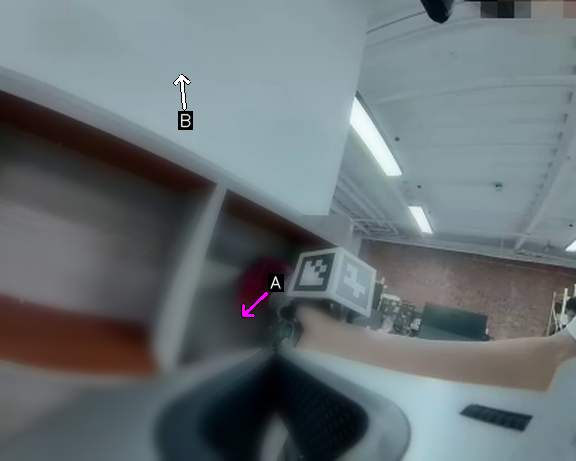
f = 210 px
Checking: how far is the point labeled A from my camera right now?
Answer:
38.9 centimetres
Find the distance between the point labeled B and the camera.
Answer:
27.3 centimetres
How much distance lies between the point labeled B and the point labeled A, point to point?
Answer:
43.5 centimetres
